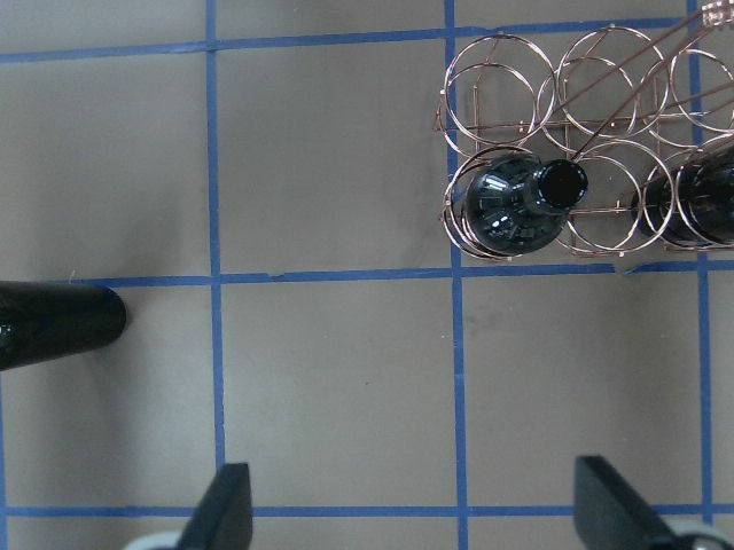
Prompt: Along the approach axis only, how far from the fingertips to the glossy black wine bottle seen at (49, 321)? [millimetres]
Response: 273

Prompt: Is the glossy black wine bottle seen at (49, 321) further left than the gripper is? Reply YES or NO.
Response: YES

